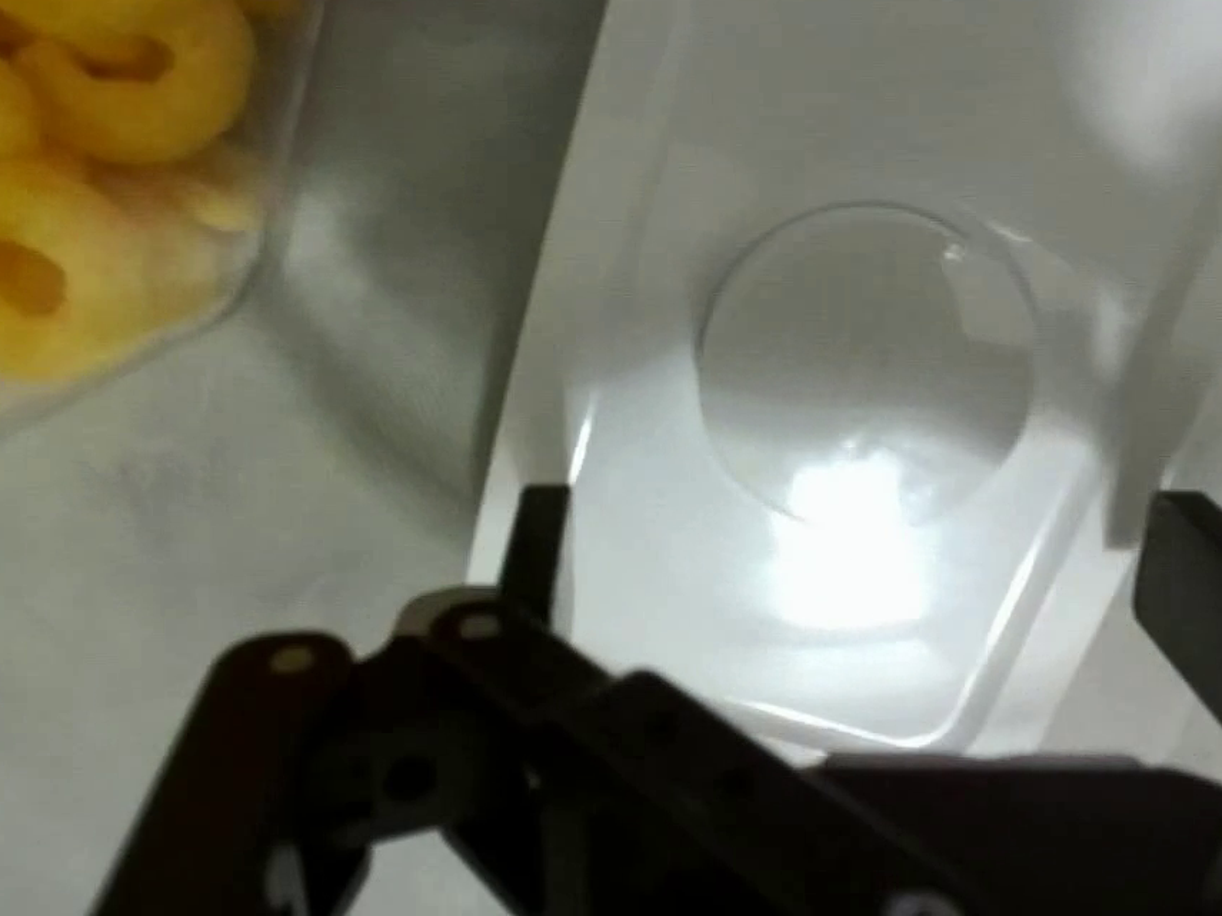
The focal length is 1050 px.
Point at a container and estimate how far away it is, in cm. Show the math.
Position in the image: (962, 103)
Opposite edges: (561, 188), (1218, 365)
Size in pixels = √((1218 - 561)² + (365 - 188)²) = 680 px
True size ≈ 12.3 cm
Depth = focal length · true size / size in pixels = 1050 · 12.3 / 680 = 19.0 cm
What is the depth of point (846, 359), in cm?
19.2
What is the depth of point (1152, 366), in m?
0.190
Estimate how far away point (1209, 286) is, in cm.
18.6
